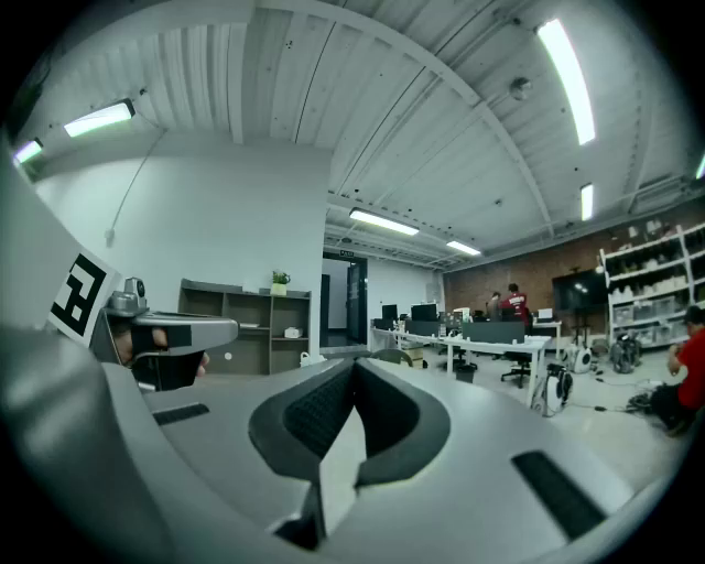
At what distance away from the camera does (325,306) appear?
13.732ft

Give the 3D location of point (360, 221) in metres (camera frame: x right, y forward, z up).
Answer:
(0.106, 2.826, 1.012)

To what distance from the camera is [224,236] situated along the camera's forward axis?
100.5 centimetres

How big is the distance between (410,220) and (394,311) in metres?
1.822

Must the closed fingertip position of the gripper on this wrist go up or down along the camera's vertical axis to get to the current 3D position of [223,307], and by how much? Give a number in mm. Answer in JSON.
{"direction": "down", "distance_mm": 120}

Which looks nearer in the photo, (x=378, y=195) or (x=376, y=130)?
(x=376, y=130)

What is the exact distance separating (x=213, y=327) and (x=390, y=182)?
239.4 cm

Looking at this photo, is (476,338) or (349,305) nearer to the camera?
(476,338)

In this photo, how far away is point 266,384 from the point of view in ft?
0.215

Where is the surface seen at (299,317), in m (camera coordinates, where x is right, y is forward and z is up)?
(-0.403, 1.152, -0.278)

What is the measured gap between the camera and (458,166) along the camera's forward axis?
5.260 ft

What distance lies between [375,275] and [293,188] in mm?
3272

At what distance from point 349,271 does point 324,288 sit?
35.14 inches

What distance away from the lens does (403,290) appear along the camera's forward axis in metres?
4.572

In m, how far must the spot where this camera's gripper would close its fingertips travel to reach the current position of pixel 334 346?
4.023

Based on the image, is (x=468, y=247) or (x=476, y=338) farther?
(x=468, y=247)

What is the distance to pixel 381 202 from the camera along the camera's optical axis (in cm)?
242.1

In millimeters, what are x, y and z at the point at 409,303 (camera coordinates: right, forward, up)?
(1544, 4551, -681)

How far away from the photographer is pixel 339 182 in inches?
80.72

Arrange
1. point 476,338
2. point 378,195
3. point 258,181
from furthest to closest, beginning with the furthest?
point 378,195 → point 476,338 → point 258,181

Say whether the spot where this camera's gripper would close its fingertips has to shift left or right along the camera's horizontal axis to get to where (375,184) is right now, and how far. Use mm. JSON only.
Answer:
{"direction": "right", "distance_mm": 283}

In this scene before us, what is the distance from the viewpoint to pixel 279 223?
120.2 cm

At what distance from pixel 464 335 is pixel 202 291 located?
8.790 feet

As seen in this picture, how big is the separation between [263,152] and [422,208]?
2350 millimetres

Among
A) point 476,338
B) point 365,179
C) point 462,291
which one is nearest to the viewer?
point 476,338

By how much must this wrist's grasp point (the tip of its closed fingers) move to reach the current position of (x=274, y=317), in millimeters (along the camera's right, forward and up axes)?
(-551, 974, -215)

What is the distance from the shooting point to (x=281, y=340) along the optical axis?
107.5 cm
